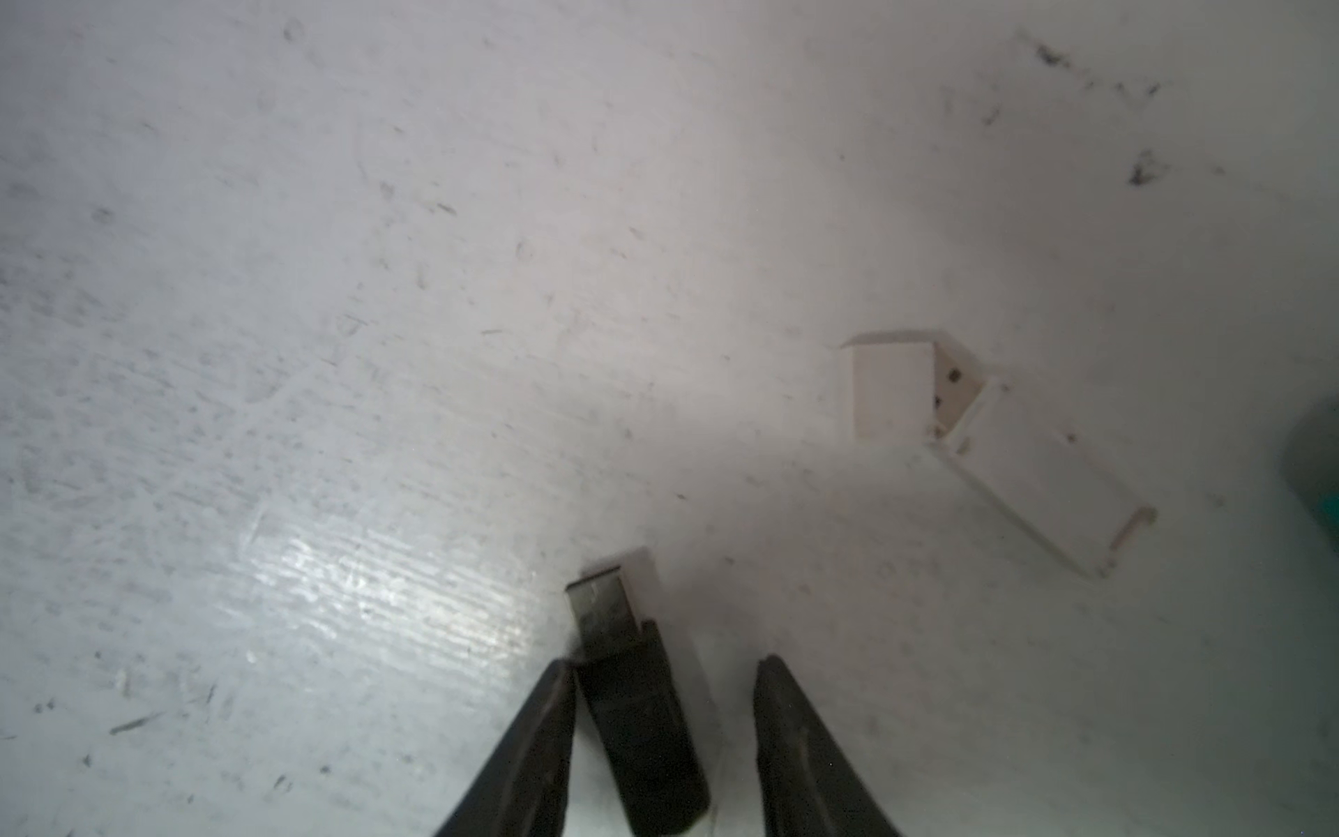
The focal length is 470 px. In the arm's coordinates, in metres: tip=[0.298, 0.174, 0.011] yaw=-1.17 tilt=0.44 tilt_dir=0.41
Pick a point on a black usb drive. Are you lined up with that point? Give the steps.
Black usb drive: at (643, 713)
Spot straight below the gripper: (667, 682)
Gap right in the image ≈ -0.005 m
Gap up in the image ≈ -0.004 m
Image right, in the arm's axes = (cos(yaw), sin(yaw)) = (cos(-1.17), sin(-1.17)) = (0.390, -0.921)
Image up, in the arm's axes = (-sin(yaw), cos(yaw)) = (0.921, 0.390)
Move = gap right · image right + gap up · image up = -0.005 · (0.390, -0.921) + (-0.004) · (0.921, 0.390) = (-0.006, 0.003) m
New position = tip + move = (0.298, 0.174) + (-0.006, 0.003) = (0.292, 0.177) m
Distance to move = √((-0.006)² + 0.003²) = 0.007 m
Lined up (within 0.02 m)? 0.007 < 0.02, so yes
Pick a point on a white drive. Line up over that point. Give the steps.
White drive: at (1016, 458)
Spot straight below the gripper: (667, 682)
Gap right in the image ≈ 0.066 m
Gap up in the image ≈ 0.044 m
Image right, in the arm's axes = (cos(yaw), sin(yaw)) = (cos(-1.17), sin(-1.17)) = (0.390, -0.921)
Image up, in the arm's axes = (-sin(yaw), cos(yaw)) = (0.921, 0.390)
Move = gap right · image right + gap up · image up = 0.066 · (0.390, -0.921) + 0.044 · (0.921, 0.390) = (0.066, -0.044) m
New position = tip + move = (0.298, 0.174) + (0.066, -0.044) = (0.364, 0.130) m
Distance to move = √(0.066² + (-0.044)²) = 0.079 m
Lined up before moving (within 0.02 m)? 0.079 ≥ 0.02, so no
